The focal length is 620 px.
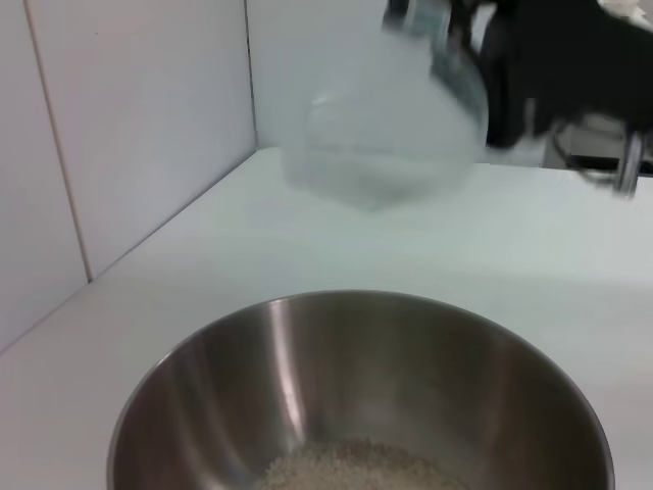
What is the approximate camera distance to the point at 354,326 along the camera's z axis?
0.404 metres

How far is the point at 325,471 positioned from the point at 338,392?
5.0cm

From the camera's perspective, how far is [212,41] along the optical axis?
0.749m

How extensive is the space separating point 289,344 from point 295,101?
539 mm

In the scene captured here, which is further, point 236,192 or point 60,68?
point 236,192

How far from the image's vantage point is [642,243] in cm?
62.2

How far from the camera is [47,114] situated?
507mm

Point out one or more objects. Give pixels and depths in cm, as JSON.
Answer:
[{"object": "bowl", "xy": [307, 369], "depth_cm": 40.1}, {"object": "rice", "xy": [352, 473], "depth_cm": 37.4}]

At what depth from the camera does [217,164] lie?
31.66 inches

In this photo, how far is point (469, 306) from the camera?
53.2 centimetres

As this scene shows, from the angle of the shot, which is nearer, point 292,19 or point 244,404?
point 244,404

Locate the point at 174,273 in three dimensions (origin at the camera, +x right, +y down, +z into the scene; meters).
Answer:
(-0.139, 0.025, 0.597)

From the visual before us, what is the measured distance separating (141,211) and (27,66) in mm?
200

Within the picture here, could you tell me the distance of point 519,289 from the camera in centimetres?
55.4

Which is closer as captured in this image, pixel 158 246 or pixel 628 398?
pixel 628 398

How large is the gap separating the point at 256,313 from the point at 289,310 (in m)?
0.022

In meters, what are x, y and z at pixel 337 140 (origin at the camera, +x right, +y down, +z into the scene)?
(0.025, -0.152, 0.879)

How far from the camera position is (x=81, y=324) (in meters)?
0.526
